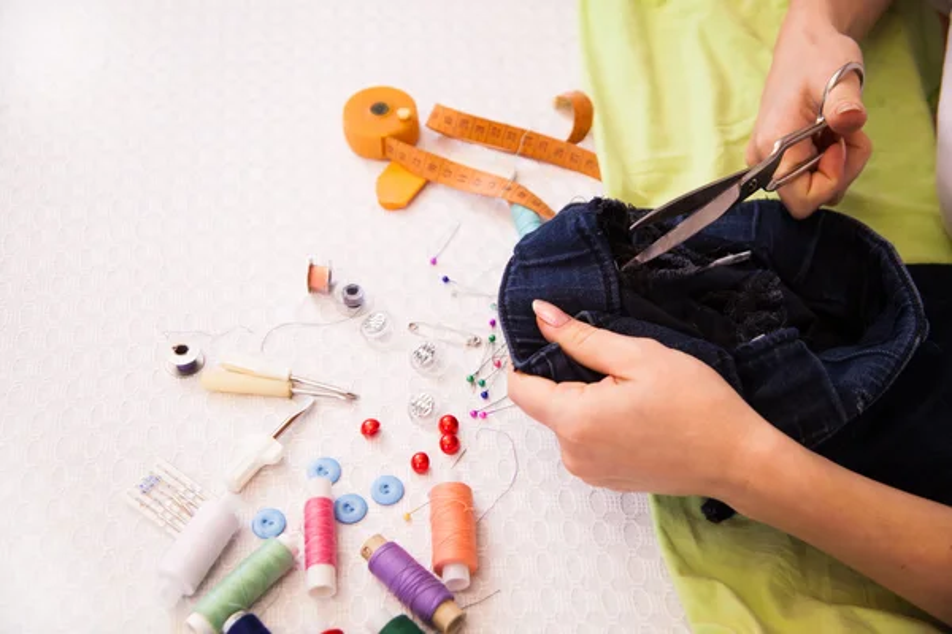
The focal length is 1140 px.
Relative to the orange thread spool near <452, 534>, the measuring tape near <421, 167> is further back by 18 cm.
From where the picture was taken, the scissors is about 62 cm away.
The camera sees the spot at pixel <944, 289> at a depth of 66 cm.
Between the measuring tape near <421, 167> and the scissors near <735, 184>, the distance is 26 cm.
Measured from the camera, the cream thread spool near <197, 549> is 61 cm away.
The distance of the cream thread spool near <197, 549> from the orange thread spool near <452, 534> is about 14 cm.
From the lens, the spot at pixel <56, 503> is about 64 cm away.
